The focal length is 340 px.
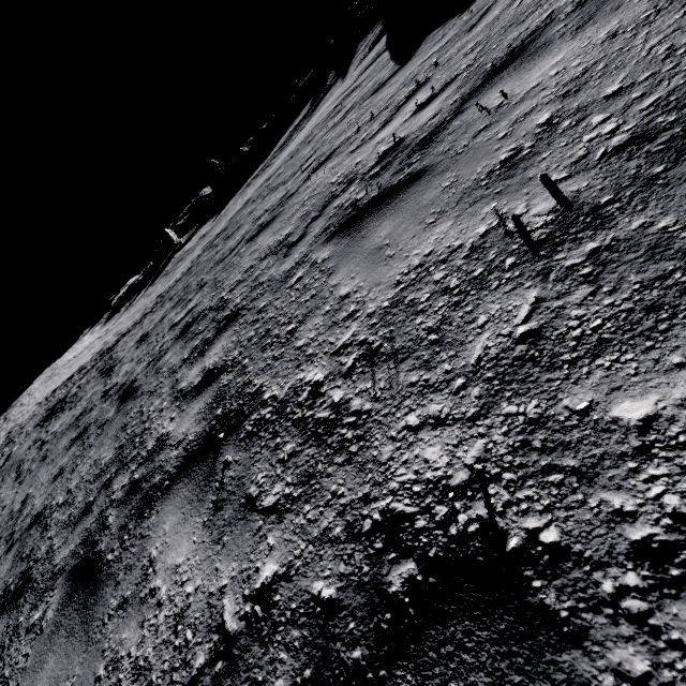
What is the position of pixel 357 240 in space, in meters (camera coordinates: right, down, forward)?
(0.13, -0.90, 3.02)

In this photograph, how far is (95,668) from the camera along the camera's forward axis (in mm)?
2031

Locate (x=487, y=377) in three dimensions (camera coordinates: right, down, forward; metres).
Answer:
(0.55, 0.13, 1.31)

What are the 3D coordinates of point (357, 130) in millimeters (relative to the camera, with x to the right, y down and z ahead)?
(260, -3824, 6164)

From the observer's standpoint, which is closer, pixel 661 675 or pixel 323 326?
pixel 661 675

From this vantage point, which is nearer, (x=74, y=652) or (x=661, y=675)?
(x=661, y=675)

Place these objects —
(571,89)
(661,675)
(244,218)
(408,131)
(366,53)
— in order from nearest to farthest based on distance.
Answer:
(661,675) < (571,89) < (408,131) < (244,218) < (366,53)

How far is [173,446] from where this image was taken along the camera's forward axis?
328 cm

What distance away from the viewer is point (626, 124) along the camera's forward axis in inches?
61.6

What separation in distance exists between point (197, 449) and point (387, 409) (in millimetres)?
1965

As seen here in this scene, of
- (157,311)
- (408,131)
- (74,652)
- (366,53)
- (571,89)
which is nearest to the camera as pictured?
(571,89)

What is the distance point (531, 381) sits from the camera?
1.18m

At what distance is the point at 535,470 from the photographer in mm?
1018

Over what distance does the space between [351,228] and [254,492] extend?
2450 mm

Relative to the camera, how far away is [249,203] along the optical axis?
1344cm

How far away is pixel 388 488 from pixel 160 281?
32.2m

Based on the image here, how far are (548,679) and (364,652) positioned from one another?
527 millimetres

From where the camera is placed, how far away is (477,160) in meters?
2.34

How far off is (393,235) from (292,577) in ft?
7.23

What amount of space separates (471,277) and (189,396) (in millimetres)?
3326

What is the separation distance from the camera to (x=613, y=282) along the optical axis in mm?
1181

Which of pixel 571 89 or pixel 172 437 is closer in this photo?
pixel 571 89

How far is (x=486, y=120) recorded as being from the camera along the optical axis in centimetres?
262
